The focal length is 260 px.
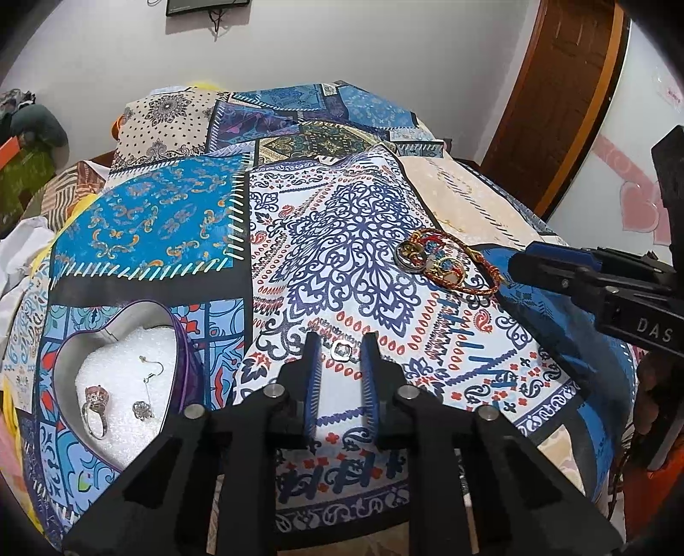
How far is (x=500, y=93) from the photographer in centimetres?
142.5

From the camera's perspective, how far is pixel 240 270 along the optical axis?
189 mm

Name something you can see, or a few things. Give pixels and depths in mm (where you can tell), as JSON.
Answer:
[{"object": "heart-shaped box", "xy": [124, 312], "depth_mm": 113}, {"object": "pink stone", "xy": [95, 404]}, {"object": "bed", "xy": [170, 223], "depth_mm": 202}, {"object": "small silver ring", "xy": [342, 350]}, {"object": "tangled bracelets", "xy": [444, 261]}]

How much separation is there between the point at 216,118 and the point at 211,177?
31.6 centimetres

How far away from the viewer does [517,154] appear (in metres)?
1.465

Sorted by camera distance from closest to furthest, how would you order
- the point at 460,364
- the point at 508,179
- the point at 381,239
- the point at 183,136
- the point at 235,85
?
the point at 460,364, the point at 381,239, the point at 183,136, the point at 235,85, the point at 508,179

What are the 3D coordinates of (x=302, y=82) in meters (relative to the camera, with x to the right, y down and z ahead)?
(-0.220, -1.036, 1.122)

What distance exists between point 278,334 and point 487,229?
22.6 cm

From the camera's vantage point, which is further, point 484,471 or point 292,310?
point 292,310

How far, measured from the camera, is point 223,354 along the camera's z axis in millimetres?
144

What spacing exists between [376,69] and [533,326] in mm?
1596

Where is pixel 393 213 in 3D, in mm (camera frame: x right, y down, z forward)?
(38, -47, 191)

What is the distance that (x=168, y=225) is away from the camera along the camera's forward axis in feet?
0.657

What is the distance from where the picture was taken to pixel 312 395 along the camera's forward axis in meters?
0.084

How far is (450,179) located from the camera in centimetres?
32.7

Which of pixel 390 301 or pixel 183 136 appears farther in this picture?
pixel 183 136

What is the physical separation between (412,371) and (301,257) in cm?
9.8

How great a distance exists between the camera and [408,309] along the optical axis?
0.140m
